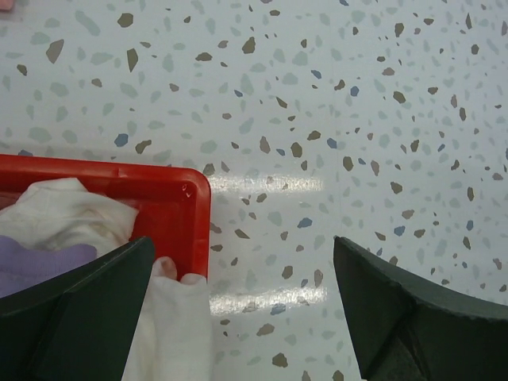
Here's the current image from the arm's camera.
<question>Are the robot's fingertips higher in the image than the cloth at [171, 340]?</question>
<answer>yes</answer>
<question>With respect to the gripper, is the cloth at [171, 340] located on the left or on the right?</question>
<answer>left</answer>
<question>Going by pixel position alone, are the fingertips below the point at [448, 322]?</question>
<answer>no</answer>
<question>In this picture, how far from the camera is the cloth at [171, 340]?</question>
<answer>approx. 0.226 m</answer>
